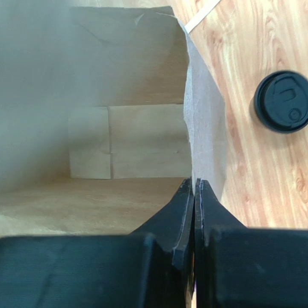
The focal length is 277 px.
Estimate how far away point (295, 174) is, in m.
0.486
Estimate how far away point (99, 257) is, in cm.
3.3
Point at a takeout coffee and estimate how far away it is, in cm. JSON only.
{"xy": [285, 102], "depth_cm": 37.7}
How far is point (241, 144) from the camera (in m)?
0.479
